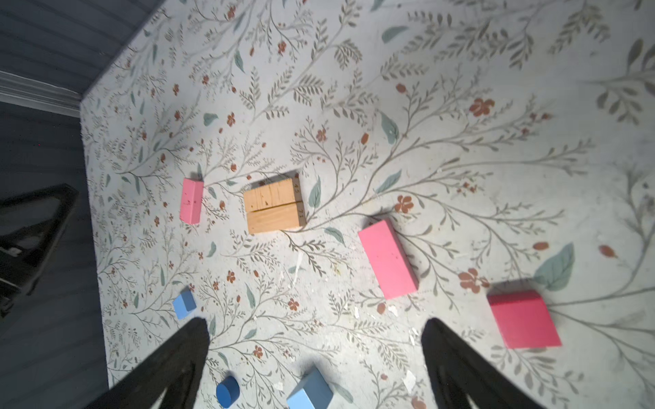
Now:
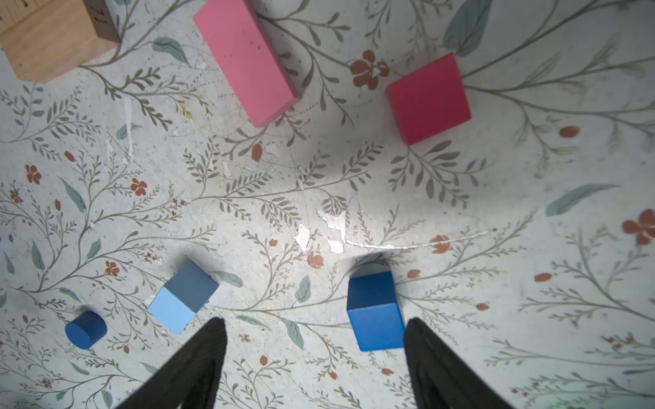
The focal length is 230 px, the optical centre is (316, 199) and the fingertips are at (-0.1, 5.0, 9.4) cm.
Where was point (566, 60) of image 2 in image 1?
[651, 318]
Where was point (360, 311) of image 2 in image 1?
out of view
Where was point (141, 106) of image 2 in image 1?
[308, 259]
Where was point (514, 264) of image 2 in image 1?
out of view
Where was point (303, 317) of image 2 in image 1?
out of view
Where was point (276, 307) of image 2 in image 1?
out of view
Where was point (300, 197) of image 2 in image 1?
[411, 349]
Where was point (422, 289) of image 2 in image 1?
out of view
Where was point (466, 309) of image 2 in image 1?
out of view
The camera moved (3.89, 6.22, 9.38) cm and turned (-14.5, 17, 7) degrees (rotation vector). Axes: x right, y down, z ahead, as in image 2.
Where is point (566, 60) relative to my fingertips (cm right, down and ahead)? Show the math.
Match in image 1: (651, 318)
Lens distortion: small, but non-square pixels can throw off triangulation
Depth: about 10.7 cm
Right of the camera: about 11.7 cm
Down from the camera: about -6.1 cm
Offset = (right, down, depth) - fingertips = (11.7, -6.1, 10.7) - (-0.1, 5.0, 9.4) = (11.8, -11.1, 1.3) cm
Would the fingertips close on that exact spot? no
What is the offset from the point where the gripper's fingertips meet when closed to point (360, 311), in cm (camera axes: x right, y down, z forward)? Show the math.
Match in image 1: out of view, so can't triangulate
Depth: about 13.3 cm
Right of the camera: about 2.6 cm
Down from the camera: about 6.1 cm
Offset = (right, down, depth) - fingertips = (2.6, 6.1, 13.3) - (-0.1, 5.0, 9.4) = (2.7, 1.1, 3.9) cm
Would the fingertips close on that exact spot? no
